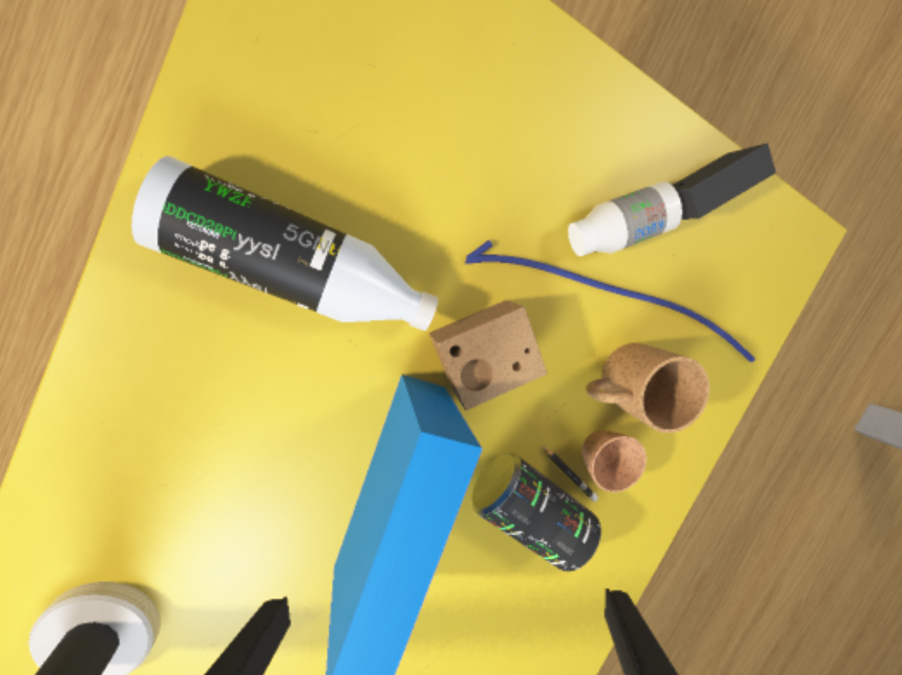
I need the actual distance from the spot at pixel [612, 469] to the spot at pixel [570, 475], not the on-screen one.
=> 45 mm
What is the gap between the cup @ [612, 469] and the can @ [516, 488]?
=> 26 mm
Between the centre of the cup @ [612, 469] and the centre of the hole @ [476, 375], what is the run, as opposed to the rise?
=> 179 mm
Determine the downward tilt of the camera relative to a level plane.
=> 76 deg
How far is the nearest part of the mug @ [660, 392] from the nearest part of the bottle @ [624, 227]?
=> 96 mm
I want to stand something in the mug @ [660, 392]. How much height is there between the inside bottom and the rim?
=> 74 mm
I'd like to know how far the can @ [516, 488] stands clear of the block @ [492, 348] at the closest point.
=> 71 mm
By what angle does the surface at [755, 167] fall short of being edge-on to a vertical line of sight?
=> 90 deg
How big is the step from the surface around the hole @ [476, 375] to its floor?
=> 11 mm
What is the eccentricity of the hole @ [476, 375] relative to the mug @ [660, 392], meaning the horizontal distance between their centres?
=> 178 mm
